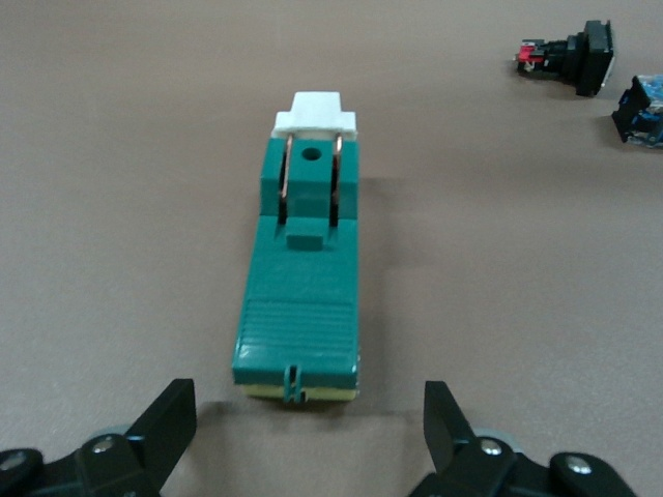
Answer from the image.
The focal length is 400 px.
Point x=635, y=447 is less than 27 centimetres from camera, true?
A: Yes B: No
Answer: A: Yes
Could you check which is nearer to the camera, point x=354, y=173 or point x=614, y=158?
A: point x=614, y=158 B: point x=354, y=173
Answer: B: point x=354, y=173
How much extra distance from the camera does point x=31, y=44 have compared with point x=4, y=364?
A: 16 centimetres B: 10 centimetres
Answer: A: 16 centimetres
